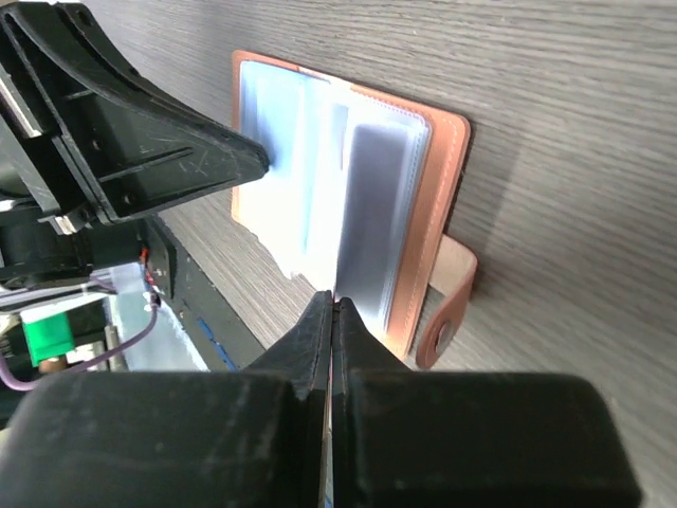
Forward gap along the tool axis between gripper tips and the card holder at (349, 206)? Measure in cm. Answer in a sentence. Along the gripper's pointing direction, the card holder at (349, 206) lies ahead of the fingertips by 4.7 cm.
